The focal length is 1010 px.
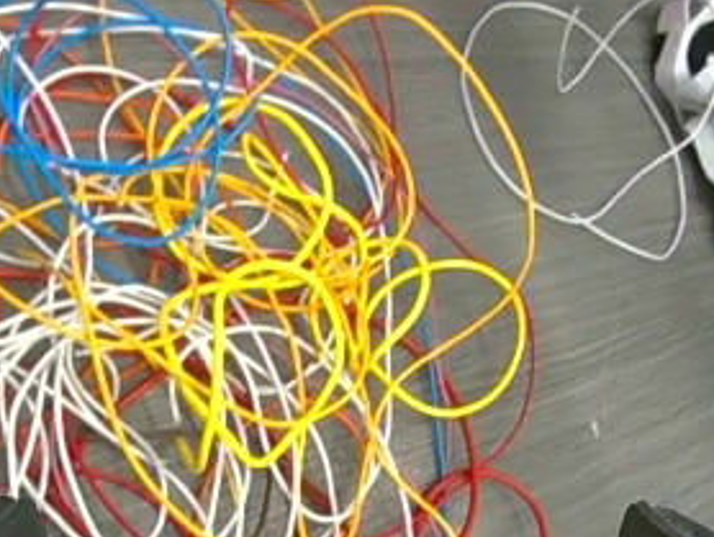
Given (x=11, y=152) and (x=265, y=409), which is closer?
(x=11, y=152)

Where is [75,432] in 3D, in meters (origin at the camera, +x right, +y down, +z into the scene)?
(-0.085, 0.050, 0.300)

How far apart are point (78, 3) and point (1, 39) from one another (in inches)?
1.68

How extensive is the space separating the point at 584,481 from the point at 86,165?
0.817ft

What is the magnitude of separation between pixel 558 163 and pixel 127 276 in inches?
10.13

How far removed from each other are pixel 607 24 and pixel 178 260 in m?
0.350

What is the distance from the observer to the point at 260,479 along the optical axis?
32.8 centimetres

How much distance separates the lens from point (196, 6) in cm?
40.8

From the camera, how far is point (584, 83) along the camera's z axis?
0.556m

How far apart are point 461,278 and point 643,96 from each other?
0.218 m

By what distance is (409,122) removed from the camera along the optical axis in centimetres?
45.7

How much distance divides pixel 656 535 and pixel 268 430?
21.0cm

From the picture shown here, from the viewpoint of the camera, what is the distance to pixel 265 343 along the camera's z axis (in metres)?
0.341

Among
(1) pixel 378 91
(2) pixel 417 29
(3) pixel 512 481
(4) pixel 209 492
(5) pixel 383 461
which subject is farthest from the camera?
(2) pixel 417 29

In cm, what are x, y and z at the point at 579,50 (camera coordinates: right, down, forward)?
(12.0, -11.6, 56.6)

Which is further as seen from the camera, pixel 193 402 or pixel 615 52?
pixel 615 52

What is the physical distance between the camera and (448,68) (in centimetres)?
48.9

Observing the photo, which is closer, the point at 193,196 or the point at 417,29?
the point at 193,196

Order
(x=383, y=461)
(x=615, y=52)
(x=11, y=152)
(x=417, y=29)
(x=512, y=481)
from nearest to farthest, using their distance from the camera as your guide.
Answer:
(x=11, y=152) → (x=383, y=461) → (x=512, y=481) → (x=417, y=29) → (x=615, y=52)

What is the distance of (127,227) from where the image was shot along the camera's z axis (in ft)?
1.110

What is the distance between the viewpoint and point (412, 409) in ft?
1.265

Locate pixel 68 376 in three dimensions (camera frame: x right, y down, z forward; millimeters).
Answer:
(-86, 32, 297)

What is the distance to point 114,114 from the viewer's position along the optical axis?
359 millimetres
